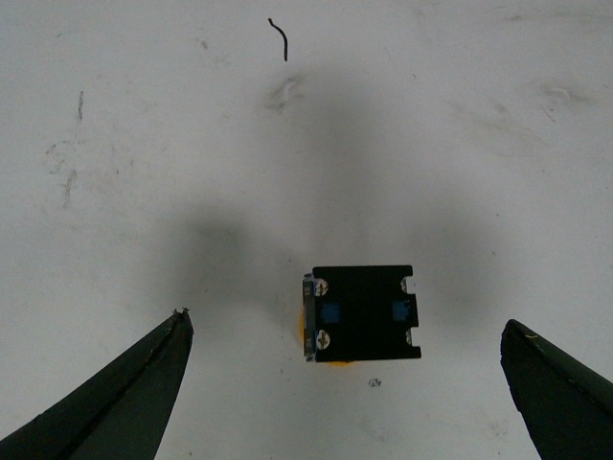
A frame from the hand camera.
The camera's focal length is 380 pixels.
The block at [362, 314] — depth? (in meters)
Around 0.118 meters.
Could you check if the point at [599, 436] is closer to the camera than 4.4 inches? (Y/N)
Y
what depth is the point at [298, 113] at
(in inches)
Roughly 8.8 inches.
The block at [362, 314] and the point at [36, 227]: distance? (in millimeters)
approx 181 millimeters
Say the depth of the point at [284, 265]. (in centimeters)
About 19.8 centimeters.
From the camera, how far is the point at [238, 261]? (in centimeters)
19.7 centimeters, roughly.
